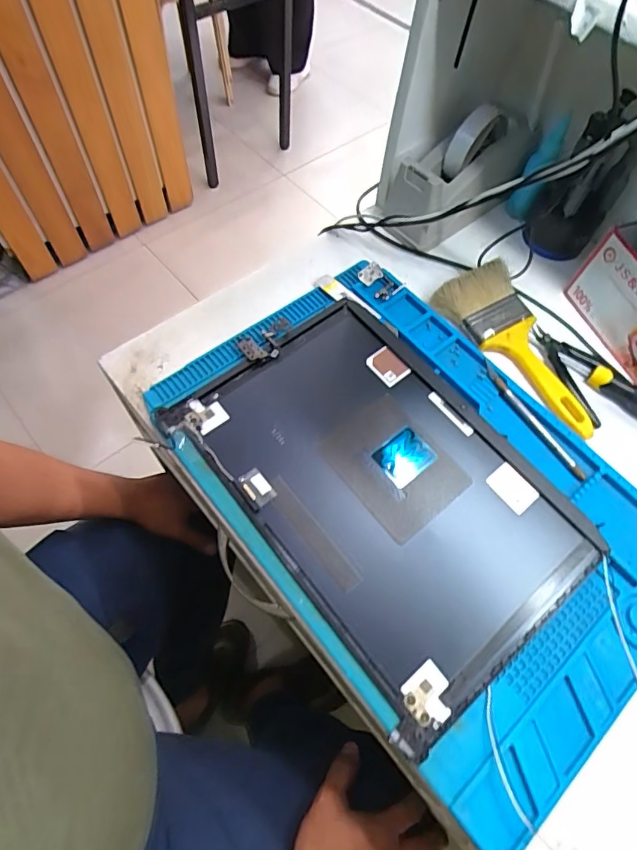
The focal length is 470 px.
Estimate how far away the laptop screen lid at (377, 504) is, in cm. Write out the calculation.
Edge pixels: (239, 340), (506, 665)
Physical size across the view ≈ 39.8 cm
Apparent size = √((506 − 239)² + (665 − 340)²) = 421 px
Depth = focal length × physical size ÷ apparent size = 470 × 39.8 ÷ 421 = 44.4 cm
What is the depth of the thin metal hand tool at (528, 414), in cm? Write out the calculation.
Edge pixels: (485, 369), (584, 481)
Physical size across the view ≈ 15.4 cm
Apparent size = √((584 − 485)² + (481 − 369)²) = 149 px
Depth = focal length × physical size ÷ apparent size = 470 × 15.4 ÷ 149 = 48.6 cm
